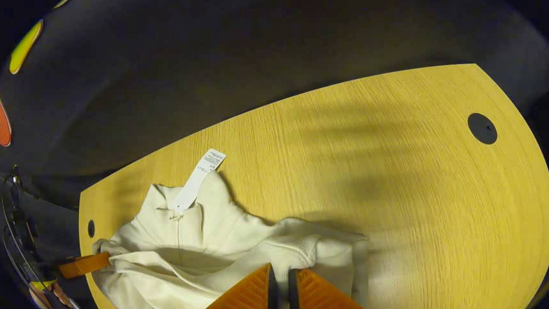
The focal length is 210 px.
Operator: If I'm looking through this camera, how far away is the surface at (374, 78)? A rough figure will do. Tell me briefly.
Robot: The camera is 0.28 m from the surface at (374, 78).
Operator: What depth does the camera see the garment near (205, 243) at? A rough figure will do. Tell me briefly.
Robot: 0.23 m from the camera.
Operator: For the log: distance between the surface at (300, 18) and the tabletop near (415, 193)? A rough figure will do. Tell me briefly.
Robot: Straight line: 0.25 m.
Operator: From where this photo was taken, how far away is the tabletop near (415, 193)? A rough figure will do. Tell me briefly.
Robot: 0.19 m from the camera.
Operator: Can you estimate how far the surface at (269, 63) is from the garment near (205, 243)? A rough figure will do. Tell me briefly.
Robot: Around 0.27 m, point to point.
